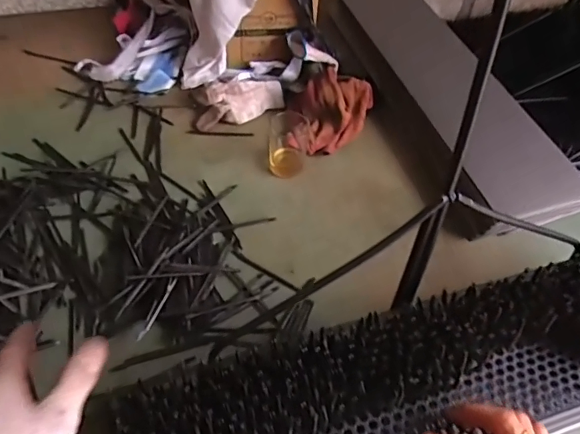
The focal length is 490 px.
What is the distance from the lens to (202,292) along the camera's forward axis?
59.3 centimetres

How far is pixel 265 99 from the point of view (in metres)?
0.825

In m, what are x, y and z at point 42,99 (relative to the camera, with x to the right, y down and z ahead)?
(-0.412, -0.195, 0.811)

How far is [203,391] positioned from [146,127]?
50.8cm

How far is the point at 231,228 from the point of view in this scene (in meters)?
0.664

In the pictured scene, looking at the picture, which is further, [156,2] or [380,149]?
[156,2]

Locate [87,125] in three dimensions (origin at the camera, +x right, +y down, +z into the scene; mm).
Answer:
(-325, -148, 783)

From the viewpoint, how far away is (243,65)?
2.823 feet

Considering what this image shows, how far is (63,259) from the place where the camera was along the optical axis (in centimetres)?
62.3

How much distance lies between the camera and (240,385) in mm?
408

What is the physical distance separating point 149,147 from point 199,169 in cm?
9.2

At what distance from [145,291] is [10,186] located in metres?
0.268

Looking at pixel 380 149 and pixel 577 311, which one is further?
pixel 380 149

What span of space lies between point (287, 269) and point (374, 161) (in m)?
0.245

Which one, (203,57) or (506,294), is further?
(203,57)

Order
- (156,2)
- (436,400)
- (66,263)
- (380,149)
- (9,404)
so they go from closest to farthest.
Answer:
(9,404) → (436,400) → (66,263) → (380,149) → (156,2)

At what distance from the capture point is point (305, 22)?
801mm

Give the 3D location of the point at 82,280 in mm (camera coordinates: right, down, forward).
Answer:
(-256, 78, 601)

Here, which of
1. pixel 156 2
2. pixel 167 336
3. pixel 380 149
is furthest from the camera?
pixel 156 2

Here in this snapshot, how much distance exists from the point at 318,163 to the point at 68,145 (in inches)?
15.23

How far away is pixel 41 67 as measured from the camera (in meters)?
0.871

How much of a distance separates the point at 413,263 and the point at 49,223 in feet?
1.583

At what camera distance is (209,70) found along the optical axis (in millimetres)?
846
